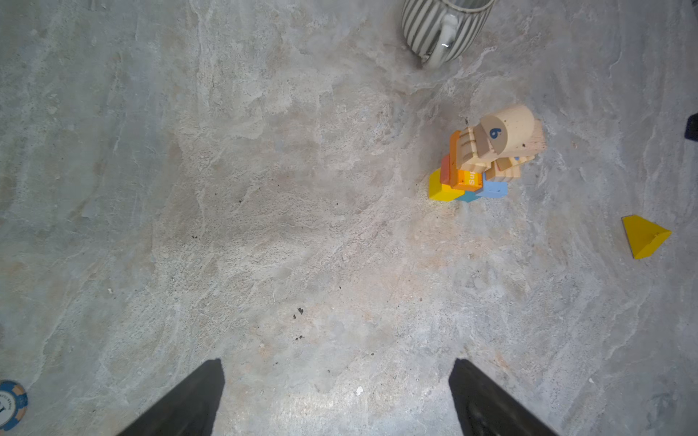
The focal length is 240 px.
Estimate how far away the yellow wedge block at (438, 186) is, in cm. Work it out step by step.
Real span ≈ 3.7 cm
Edges: (429, 178), (452, 199)
Span in the image = √((452 - 429)² + (199 - 178)²) = 31 px
Depth = focal length · real span / span in the image = 240 · 3.7 / 31 = 28.6 cm
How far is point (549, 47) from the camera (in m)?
0.385
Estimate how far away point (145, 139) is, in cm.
26.8
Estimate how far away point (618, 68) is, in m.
0.402
